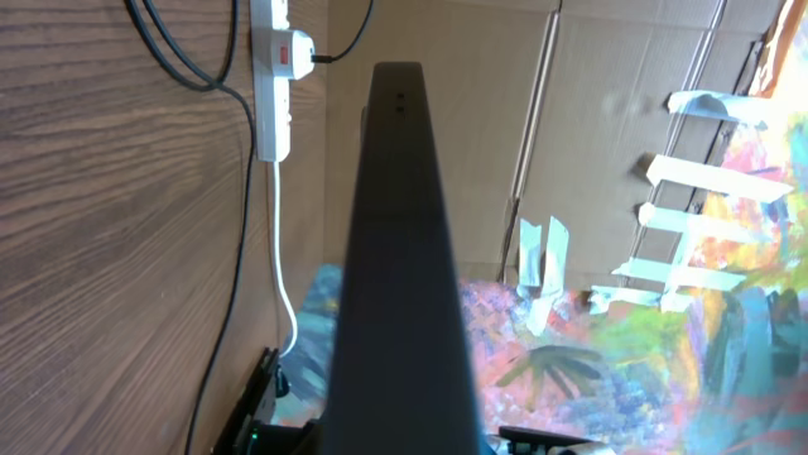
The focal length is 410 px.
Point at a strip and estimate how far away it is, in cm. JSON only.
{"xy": [716, 178], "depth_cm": 90.8}
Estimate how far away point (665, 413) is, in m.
1.183
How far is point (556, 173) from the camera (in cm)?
91.5
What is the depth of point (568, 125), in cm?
87.5
